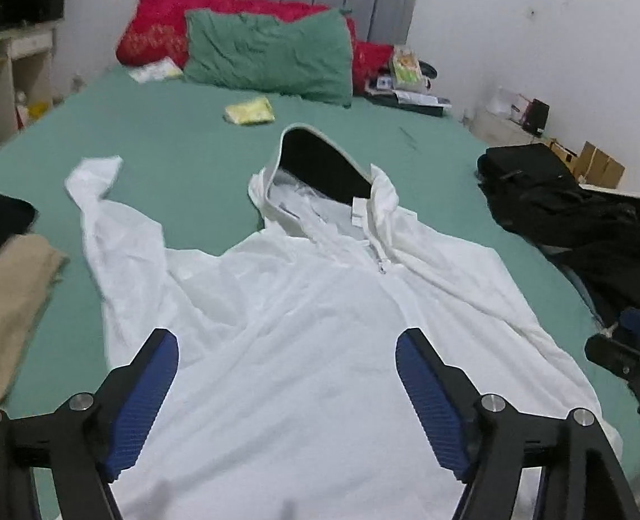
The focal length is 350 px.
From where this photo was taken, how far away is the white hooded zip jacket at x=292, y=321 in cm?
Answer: ~34.0 centimetres
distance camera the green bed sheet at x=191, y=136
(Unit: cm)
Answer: ~66.3 centimetres
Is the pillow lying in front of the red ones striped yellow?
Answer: No, the pillow in front of the red ones is plain green.
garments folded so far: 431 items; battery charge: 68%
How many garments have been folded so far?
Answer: 431 items
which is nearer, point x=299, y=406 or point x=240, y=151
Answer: point x=299, y=406
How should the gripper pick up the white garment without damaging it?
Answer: Pinch the fabric gently at an edge or shoulder and lift slowly so it doesn't snag or tear.
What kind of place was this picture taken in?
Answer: It looks like a bedroom, with the camera looking over a bed.
